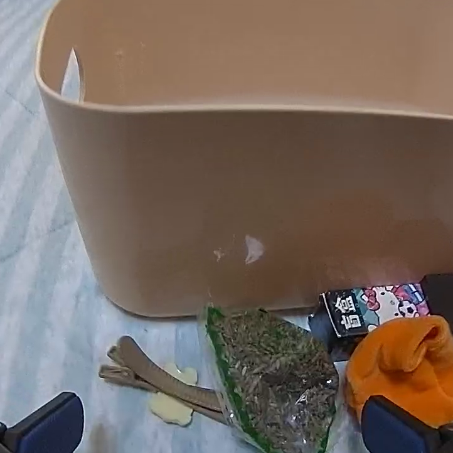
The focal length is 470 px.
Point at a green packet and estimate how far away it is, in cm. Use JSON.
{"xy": [277, 377], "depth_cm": 16.3}
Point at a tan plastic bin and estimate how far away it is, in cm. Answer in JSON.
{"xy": [273, 133], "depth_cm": 13.1}
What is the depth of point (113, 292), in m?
0.198
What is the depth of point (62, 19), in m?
0.186
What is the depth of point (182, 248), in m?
0.170
